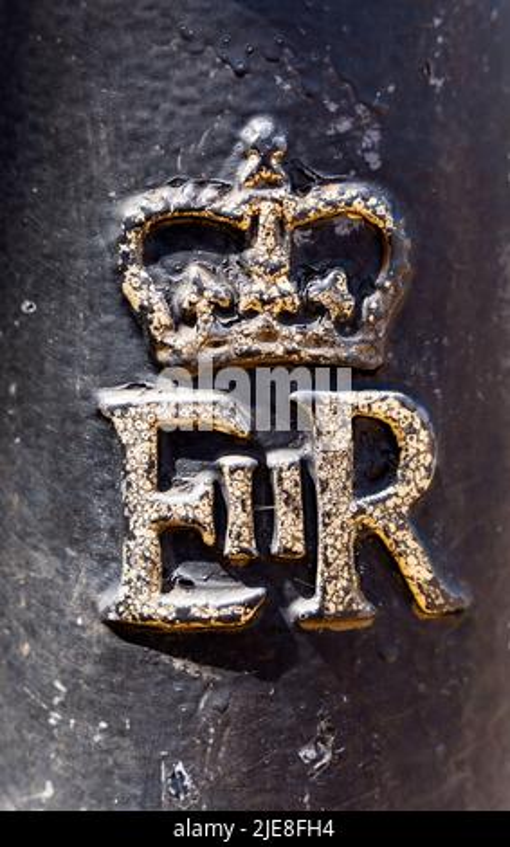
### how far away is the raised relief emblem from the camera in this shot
61.2 cm

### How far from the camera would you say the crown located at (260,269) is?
61.0 cm

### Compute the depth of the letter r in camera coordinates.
61.9 cm

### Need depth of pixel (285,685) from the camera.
62.5 cm

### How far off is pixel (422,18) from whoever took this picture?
61.9 cm

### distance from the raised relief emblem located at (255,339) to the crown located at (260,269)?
2.2 cm

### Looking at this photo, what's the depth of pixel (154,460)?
61.5 cm

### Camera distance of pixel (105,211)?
61.6 cm

